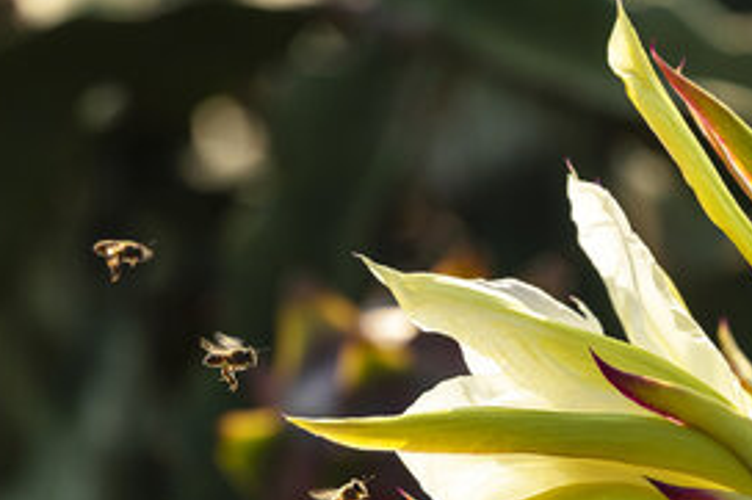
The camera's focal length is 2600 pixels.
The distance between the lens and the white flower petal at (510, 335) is 555 mm.
